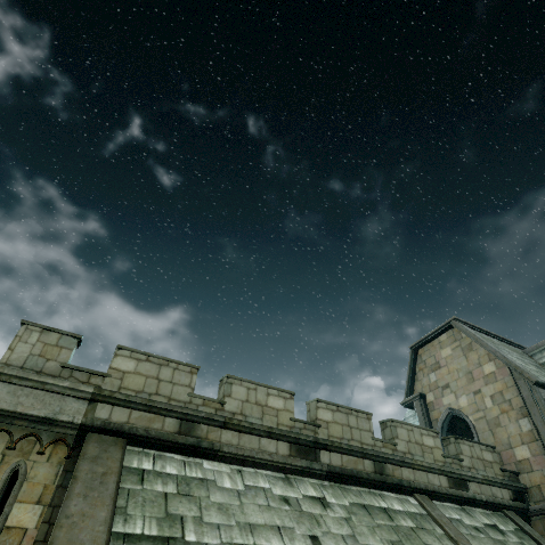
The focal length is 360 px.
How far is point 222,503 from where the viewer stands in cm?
752

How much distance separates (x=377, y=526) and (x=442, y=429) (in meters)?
10.3

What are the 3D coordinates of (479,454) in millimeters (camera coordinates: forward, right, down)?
(13043, 7699, 6831)

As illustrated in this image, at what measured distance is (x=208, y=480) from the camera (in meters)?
8.05

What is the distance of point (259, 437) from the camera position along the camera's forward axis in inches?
376

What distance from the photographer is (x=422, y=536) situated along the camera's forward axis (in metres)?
8.99

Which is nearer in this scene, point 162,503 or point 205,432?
point 162,503

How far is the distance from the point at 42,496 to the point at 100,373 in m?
2.59

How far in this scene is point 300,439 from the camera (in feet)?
32.7

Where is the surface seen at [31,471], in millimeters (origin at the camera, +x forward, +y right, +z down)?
(7230, -4766, 3986)

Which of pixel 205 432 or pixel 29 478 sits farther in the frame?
pixel 205 432

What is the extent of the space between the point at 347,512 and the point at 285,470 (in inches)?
71.2

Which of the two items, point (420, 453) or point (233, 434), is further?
point (420, 453)

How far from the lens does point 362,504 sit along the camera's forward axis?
9.39 metres

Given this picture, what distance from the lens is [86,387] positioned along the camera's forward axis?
8291mm

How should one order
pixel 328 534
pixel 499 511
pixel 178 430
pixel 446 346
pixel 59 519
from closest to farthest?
pixel 59 519 → pixel 328 534 → pixel 178 430 → pixel 499 511 → pixel 446 346

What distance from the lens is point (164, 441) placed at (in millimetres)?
8485

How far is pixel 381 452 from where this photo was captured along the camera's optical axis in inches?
430

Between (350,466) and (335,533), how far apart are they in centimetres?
251

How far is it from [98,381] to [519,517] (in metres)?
14.3

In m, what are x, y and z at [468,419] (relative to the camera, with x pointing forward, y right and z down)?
(16.02, 8.89, 6.74)

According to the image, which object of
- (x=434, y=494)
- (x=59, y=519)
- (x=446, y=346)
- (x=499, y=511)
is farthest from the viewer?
(x=446, y=346)

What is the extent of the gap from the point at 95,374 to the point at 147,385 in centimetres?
123
